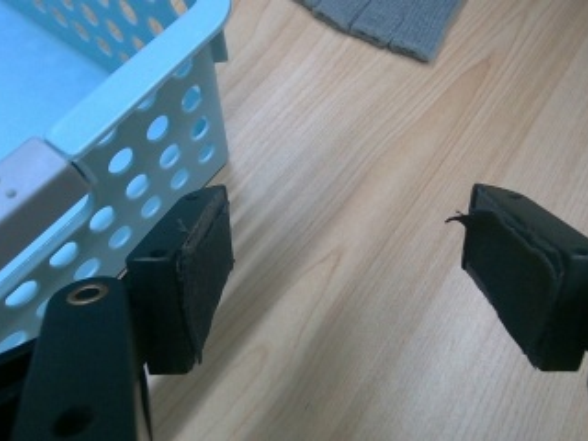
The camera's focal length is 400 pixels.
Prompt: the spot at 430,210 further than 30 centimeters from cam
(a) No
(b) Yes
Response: a

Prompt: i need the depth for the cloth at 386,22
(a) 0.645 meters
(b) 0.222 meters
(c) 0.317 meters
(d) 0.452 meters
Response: b

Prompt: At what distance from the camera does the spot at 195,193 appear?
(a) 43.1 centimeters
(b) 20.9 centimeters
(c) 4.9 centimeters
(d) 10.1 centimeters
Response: d

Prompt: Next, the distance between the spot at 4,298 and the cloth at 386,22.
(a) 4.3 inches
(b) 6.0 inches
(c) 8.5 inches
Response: c

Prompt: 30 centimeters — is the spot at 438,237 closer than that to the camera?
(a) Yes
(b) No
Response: a

